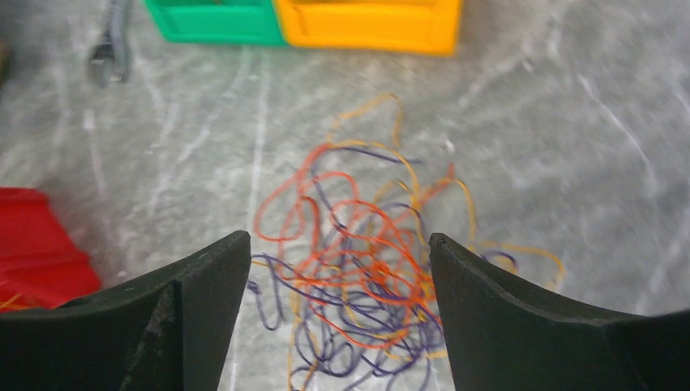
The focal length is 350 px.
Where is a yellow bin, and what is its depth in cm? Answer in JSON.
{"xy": [410, 26], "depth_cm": 21.9}
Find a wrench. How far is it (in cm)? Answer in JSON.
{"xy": [108, 61], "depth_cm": 35.9}
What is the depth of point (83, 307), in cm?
6.8
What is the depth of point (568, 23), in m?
0.226
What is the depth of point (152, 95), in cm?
34.0
